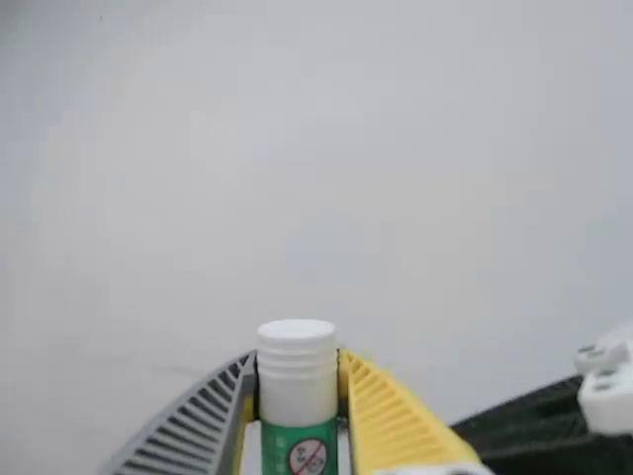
From where the picture was taken, the spot at pixel (422, 210) is about 67.5 cm away.
Depth-wise, of the spot at pixel (570, 345) and the spot at pixel (167, 355), the nearer is the spot at pixel (570, 345).
The photo places the spot at pixel (588, 205) at a depth of 59.2 cm.
In camera coordinates, the spot at pixel (527, 147) has a depth of 63.0 cm.
The z-distance from the camera to the spot at pixel (123, 305) is 92.3 cm.
A string stretched from the spot at pixel (422, 210) to the spot at pixel (527, 147) would measure 16.4 cm.
From where the picture was taken, the spot at pixel (394, 133) is about 70.5 cm away.
From the spot at pixel (167, 355) to the spot at pixel (394, 133) it is 57.1 cm.
